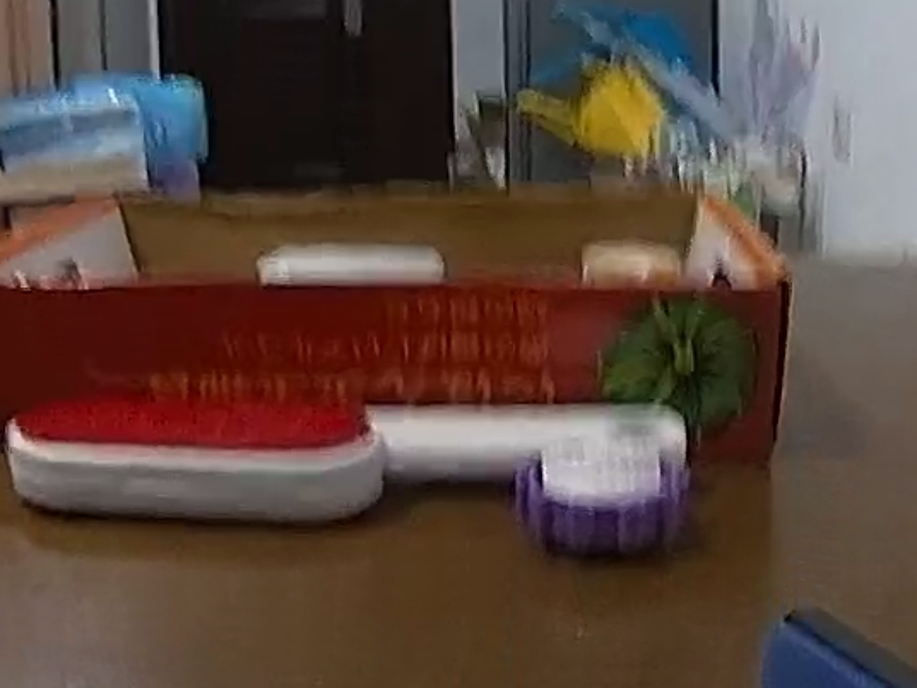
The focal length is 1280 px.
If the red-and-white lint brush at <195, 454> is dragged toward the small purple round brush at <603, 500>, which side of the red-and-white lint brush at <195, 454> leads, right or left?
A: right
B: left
A
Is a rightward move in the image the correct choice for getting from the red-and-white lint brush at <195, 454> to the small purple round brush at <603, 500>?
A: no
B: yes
B
